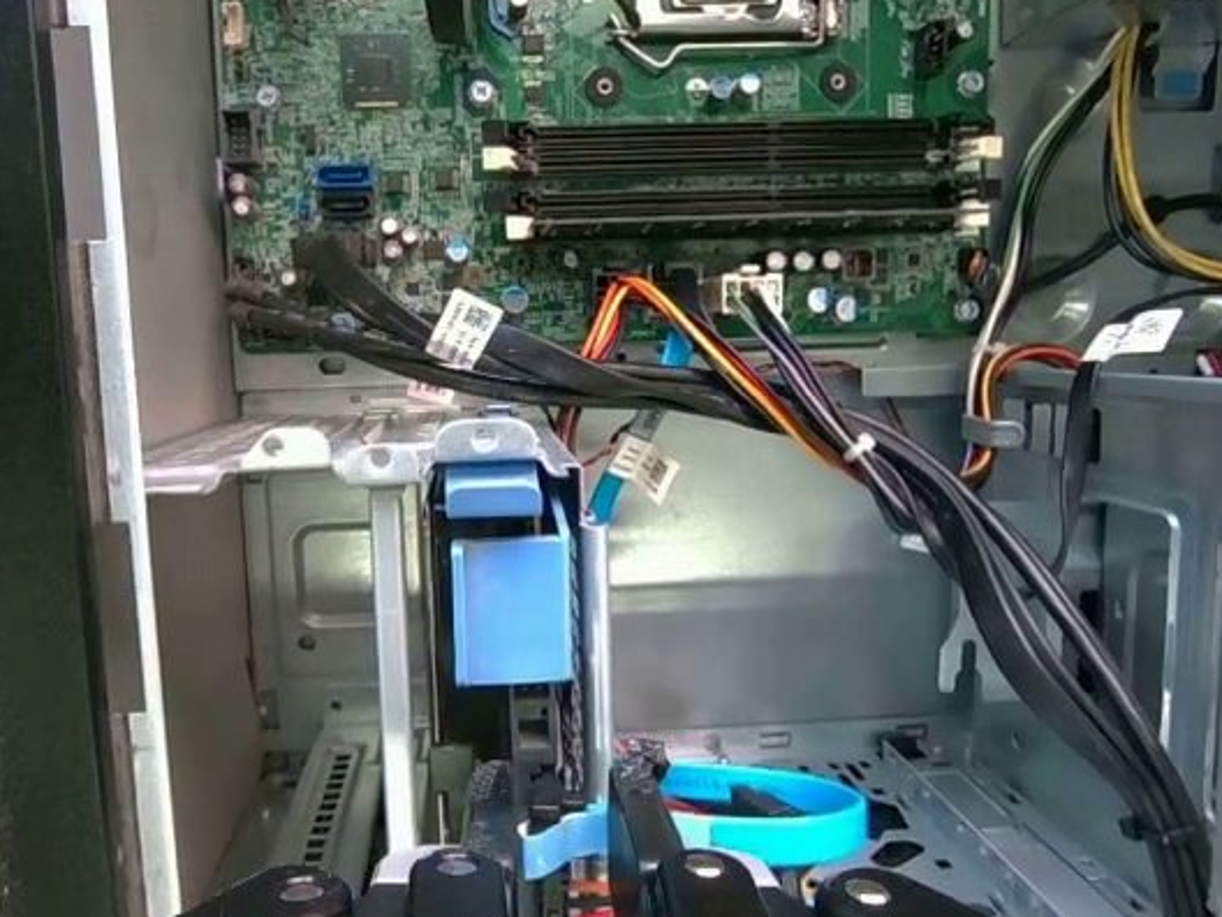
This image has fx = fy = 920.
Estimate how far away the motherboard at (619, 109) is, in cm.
29.2
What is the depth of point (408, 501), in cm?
16.9
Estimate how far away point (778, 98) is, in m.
0.290
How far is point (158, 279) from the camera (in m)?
0.225
